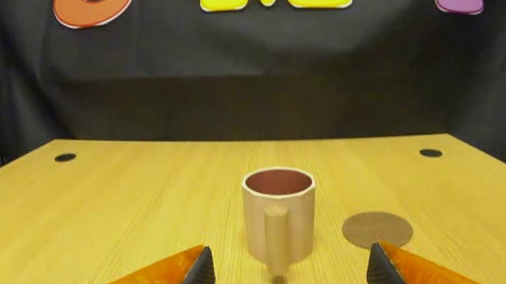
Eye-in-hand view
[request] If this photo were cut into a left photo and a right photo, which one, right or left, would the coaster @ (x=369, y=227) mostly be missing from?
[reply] left
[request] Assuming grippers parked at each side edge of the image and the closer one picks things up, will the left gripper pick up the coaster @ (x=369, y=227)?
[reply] no
